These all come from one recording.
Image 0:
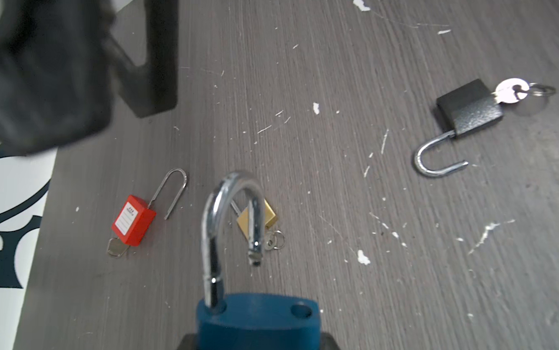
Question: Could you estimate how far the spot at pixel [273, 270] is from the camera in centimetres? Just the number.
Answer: 24.5

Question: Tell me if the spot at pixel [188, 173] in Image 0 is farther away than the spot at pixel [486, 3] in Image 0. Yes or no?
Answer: yes

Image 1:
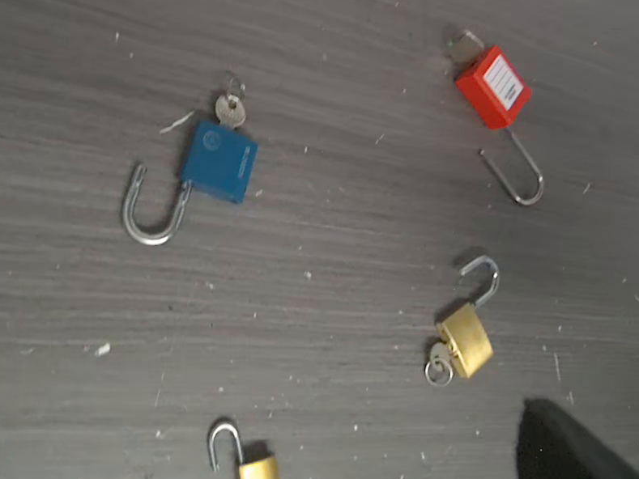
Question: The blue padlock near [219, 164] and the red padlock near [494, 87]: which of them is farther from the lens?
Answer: red padlock

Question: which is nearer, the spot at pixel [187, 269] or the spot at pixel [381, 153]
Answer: spot at pixel [187, 269]

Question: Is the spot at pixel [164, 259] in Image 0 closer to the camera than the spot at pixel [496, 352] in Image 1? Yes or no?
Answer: yes

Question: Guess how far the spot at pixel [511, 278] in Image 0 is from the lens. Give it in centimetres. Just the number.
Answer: 18.2

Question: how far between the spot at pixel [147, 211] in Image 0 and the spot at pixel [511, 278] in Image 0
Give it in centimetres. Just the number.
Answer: 32.9

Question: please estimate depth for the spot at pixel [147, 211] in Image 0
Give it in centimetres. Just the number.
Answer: 32.1

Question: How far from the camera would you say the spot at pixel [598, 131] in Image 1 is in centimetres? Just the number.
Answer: 49.6

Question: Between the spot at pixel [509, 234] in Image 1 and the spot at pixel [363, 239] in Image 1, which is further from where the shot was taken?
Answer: spot at pixel [509, 234] in Image 1

